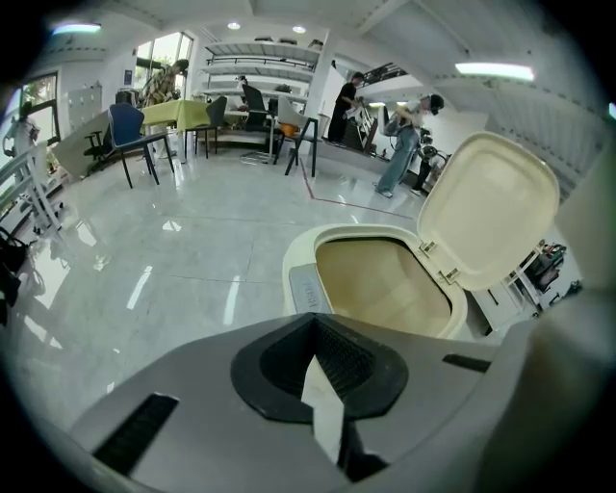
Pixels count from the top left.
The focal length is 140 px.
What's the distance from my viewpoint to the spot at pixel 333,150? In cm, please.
287.1 centimetres
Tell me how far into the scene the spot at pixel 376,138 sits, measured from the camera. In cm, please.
437.1 centimetres
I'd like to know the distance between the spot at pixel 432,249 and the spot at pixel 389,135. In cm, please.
198.8 centimetres
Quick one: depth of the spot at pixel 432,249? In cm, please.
22.5 centimetres
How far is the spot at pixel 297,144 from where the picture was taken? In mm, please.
1303 millimetres
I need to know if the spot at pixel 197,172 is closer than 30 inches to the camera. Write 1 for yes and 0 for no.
0
